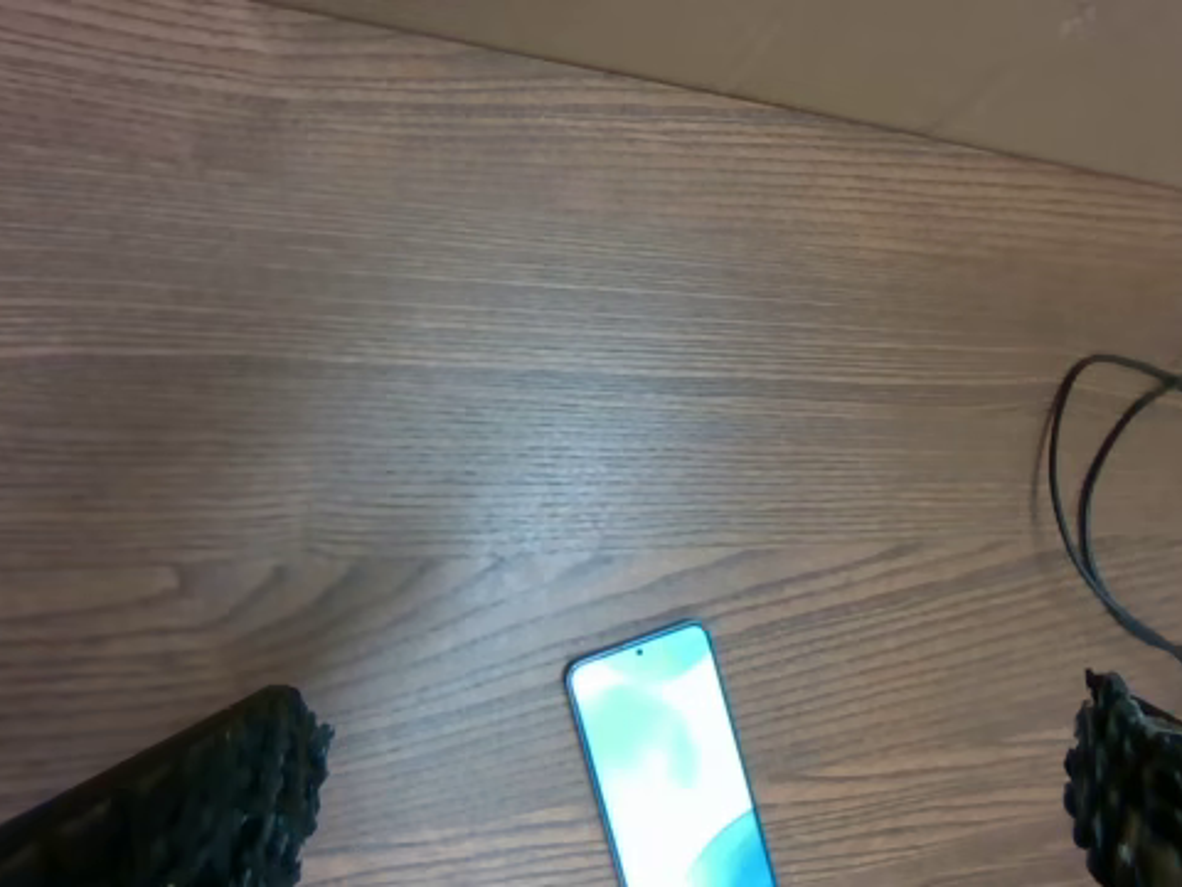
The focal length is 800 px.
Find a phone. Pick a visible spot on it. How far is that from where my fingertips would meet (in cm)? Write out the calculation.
Where the fingertips would meet: at (696, 728), depth ≈ 9.5 cm
Phone: at (671, 787), depth ≈ 39.1 cm
Forward = object depth - fingertip depth = 39.1 - 9.5 = 29.6 cm
Right of the fingertips ≈ -1.5 cm
Down from the fingertips ≈ 13.4 cm
Distance = √(forward² + right² + down²) = √(29.6² + (-1.5)² + 13.4²) = 32.5 cm
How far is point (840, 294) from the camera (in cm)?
47.2
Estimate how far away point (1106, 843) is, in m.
0.089
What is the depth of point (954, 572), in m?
0.483
